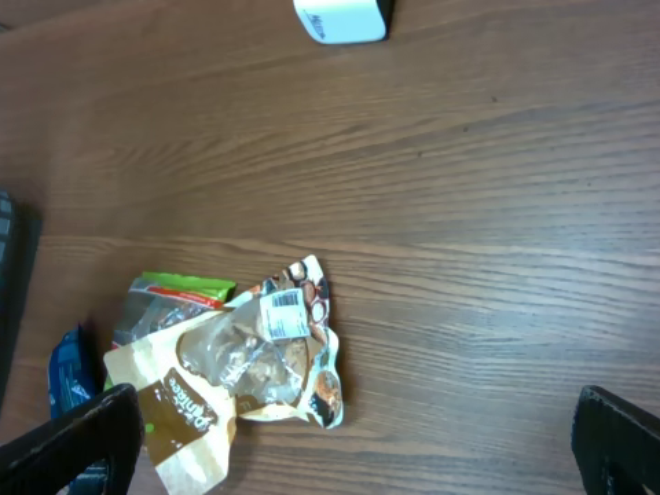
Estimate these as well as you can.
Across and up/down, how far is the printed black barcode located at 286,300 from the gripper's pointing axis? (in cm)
Move the gripper 6.4cm to the left and 14.6cm down.

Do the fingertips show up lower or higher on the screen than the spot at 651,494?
The fingertips are higher in the image.

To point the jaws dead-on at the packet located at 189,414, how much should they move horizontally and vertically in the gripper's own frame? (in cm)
To center the packet located at 189,414 on the tool axis, the gripper moves 15.3cm to the left and 23.9cm down.

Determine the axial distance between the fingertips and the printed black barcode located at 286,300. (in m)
0.280m or so.

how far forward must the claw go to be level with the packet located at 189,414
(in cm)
23.3cm in the pointing direction.

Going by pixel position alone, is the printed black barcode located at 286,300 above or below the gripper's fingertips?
In the photo, the printed black barcode located at 286,300 is above the gripper's fingertips.

